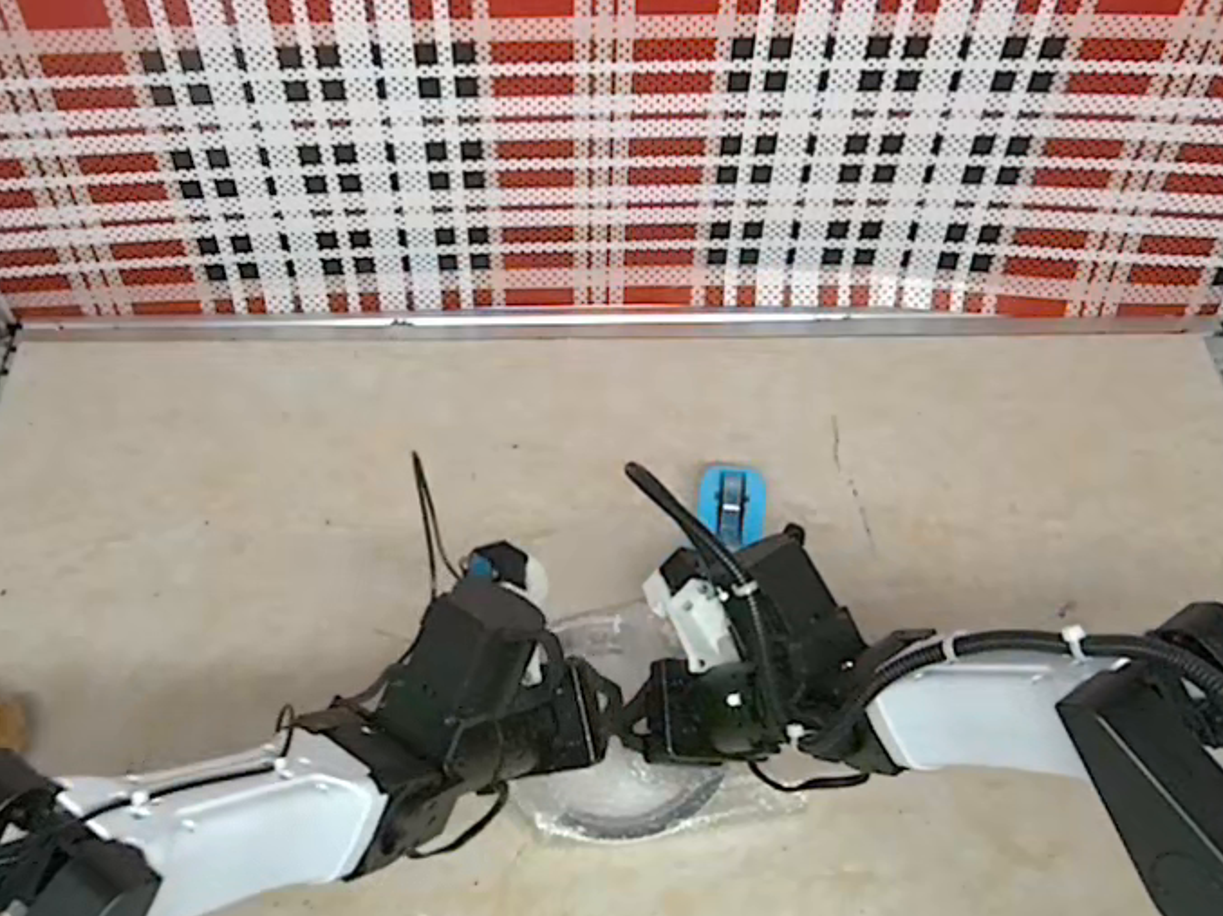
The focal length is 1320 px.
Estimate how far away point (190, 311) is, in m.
1.278
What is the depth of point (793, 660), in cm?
78.8
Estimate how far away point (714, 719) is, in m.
0.861
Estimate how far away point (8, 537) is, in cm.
108.0
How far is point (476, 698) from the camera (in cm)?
72.3
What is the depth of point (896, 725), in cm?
70.7
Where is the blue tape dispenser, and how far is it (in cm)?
(732, 503), 104.9 cm
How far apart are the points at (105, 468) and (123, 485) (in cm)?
2.4
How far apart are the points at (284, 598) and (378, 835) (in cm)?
42.5
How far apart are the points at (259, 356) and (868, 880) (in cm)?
70.9
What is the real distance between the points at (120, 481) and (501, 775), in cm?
52.6
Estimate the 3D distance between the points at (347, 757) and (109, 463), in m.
0.591
